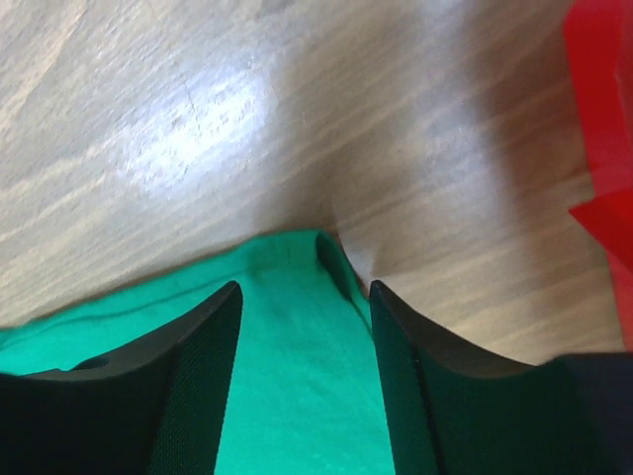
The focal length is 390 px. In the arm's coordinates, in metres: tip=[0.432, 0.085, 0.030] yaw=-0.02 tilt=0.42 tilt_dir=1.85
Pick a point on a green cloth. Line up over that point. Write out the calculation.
Green cloth: pixel (307, 410)
Going straight down, the gripper lands at: (308, 274)
Gap right in the image ≈ -0.003 m
Gap up in the image ≈ -0.085 m
Image right, in the arm's axes = (cos(yaw), sin(yaw)) = (cos(-0.02), sin(-0.02)) = (1.000, -0.020)
Image up, in the arm's axes = (-sin(yaw), cos(yaw)) = (0.020, 1.000)
Move = gap right × image right + gap up × image up = -0.003 × (1.000, -0.020) + (-0.085) × (0.020, 1.000) = (-0.005, -0.085) m
New position = tip + move = (0.432, 0.085) + (-0.005, -0.085) = (0.427, 0.000) m
Distance to move = √((-0.005)² + (-0.085)²) = 0.085 m
Already lined up (within 0.02 m)? 0.085 ≥ 0.02, so no
